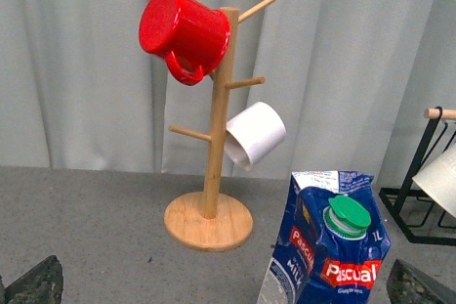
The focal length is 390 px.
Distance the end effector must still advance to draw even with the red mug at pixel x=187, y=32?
Roughly 33cm.
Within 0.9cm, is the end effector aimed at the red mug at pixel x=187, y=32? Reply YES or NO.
NO.
